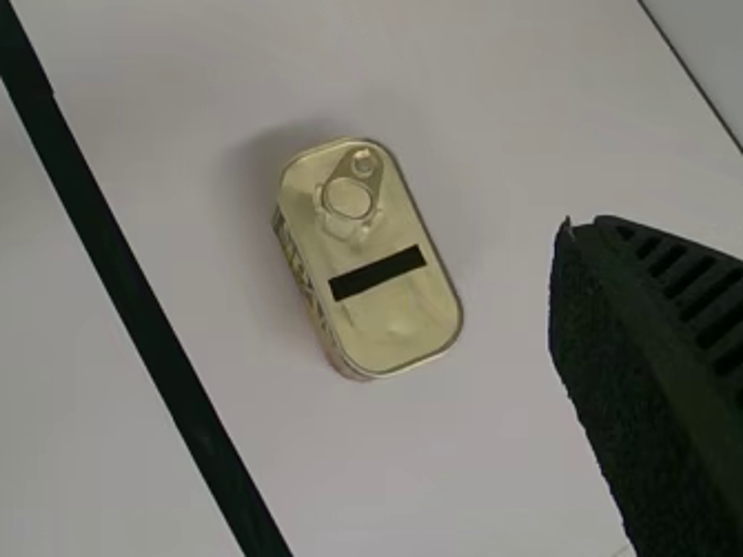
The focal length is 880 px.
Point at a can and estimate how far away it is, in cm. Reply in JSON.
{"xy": [382, 300], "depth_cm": 36.4}
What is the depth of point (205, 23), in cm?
44.2
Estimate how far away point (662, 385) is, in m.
0.08
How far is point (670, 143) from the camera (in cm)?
45.4
